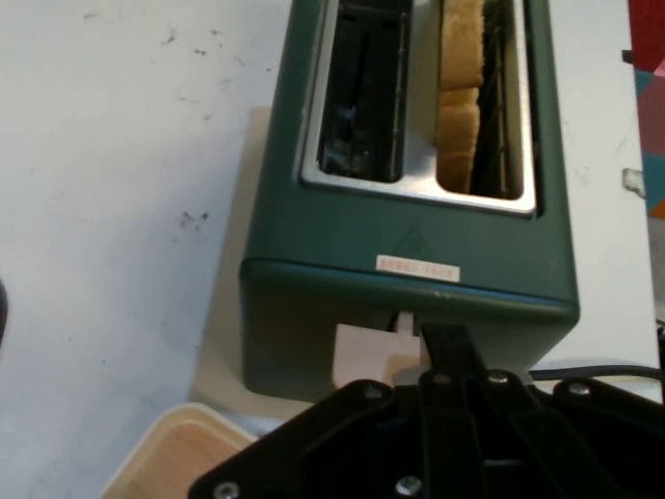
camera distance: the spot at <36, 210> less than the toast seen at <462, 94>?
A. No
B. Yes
A.
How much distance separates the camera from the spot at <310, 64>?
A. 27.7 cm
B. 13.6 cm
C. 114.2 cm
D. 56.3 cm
A.
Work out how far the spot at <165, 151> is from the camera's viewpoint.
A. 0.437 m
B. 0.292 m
A.
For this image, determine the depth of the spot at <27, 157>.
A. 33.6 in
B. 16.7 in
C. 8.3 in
B.
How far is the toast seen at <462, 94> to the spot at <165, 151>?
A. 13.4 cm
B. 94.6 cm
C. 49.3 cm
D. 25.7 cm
D.
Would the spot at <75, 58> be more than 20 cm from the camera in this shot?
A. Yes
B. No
A.
